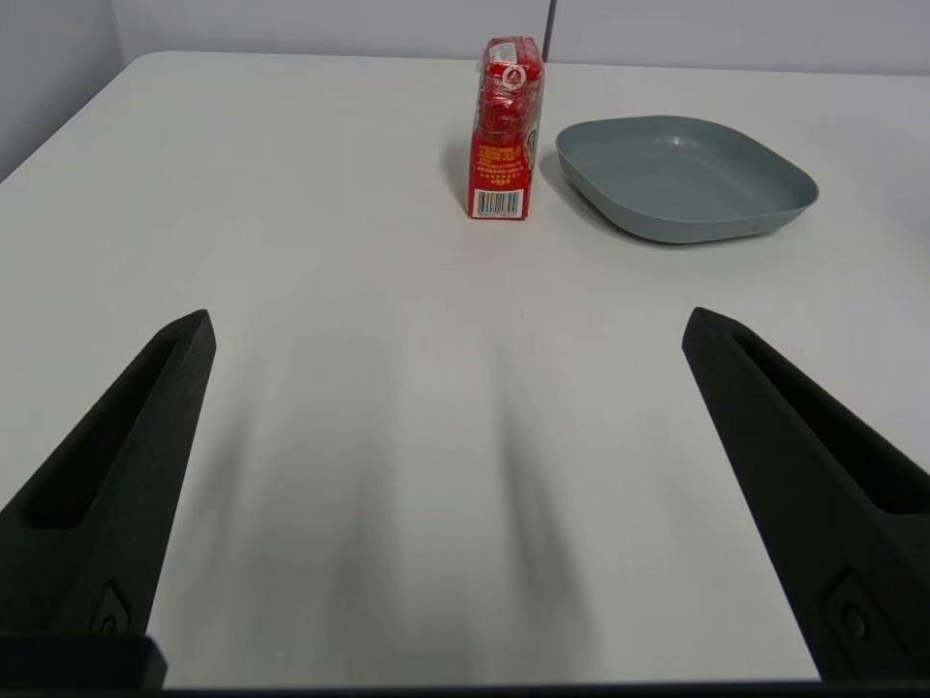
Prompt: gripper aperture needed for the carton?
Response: 3.4 cm

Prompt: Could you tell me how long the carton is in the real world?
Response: 9.4 cm

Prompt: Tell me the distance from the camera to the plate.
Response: 40.6 cm

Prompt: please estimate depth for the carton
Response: 32.0 cm

